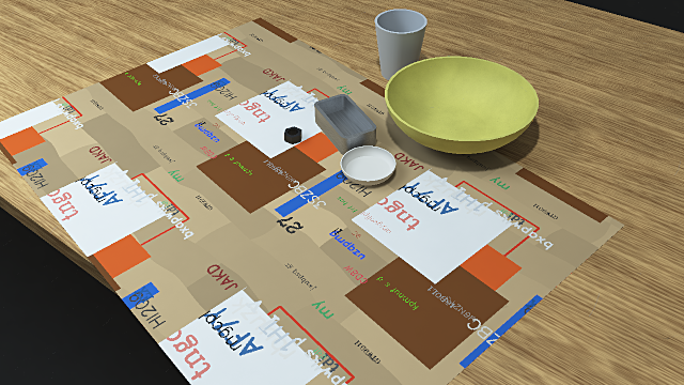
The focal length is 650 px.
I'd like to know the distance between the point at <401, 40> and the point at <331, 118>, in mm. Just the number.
130
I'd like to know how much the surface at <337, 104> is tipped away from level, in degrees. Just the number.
89
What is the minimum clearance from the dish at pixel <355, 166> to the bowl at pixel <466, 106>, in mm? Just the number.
27
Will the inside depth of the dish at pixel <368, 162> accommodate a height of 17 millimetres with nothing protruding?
no
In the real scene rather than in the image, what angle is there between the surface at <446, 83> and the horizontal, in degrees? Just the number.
44
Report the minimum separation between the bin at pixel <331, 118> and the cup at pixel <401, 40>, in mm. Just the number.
85
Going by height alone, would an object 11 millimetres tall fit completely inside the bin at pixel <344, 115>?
yes
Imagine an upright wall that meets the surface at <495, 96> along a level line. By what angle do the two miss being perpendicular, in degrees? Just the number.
41
